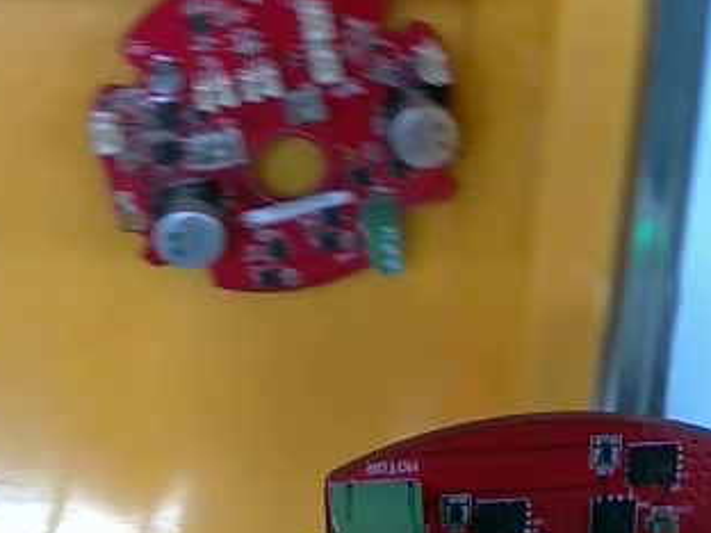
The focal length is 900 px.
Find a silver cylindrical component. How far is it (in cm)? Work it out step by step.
Location: (188, 231)
Endpoints: (162, 216), (220, 256)
Span in the image = √((220 − 162)² + (256 − 216)²) = 70 px
True span ≈ 1.7 cm
Depth = focal length × true span / span in the image = 900 × 1.7 / 70 = 21.9 cm
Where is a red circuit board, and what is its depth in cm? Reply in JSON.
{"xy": [217, 74], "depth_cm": 21.7}
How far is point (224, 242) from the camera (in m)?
0.238
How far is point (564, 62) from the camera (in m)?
0.177
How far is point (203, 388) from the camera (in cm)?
25.5
